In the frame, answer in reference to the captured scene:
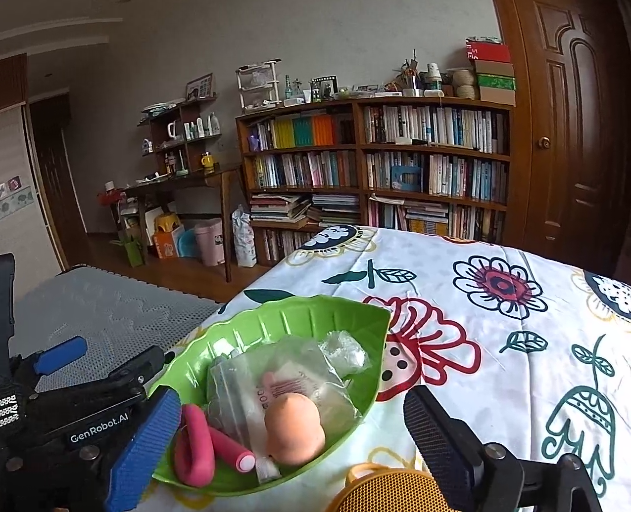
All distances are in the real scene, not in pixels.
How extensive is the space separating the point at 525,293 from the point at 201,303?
0.983 metres

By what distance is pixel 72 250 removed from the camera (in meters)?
3.236

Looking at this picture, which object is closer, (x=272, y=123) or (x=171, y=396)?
(x=171, y=396)

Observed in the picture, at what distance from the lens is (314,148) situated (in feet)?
5.629

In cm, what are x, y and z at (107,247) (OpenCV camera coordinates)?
(-250.7, -19.2, 309.3)

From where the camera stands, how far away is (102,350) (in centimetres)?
79.4

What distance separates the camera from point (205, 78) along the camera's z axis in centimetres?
200.1

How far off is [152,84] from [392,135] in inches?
90.63

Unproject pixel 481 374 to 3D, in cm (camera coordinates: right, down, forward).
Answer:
(16.2, 10.6, 24.5)

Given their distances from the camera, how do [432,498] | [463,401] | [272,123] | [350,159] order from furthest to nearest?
[272,123] > [350,159] > [463,401] > [432,498]

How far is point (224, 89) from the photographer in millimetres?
1984

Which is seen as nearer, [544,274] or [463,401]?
[463,401]

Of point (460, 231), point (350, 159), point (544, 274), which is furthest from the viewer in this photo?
point (350, 159)

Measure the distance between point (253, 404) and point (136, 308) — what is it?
1.056 meters

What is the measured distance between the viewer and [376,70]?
1483 mm

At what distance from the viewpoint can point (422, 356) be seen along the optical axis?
0.278m

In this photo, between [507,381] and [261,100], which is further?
[261,100]

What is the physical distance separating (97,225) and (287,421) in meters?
4.745

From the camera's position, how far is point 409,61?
1373 mm

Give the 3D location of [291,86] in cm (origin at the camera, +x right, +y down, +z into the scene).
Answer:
(-13.1, -110.6, 174.4)

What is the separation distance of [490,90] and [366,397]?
156.2 cm

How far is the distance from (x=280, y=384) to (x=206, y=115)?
8.026 feet

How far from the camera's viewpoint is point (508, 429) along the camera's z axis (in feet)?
0.612
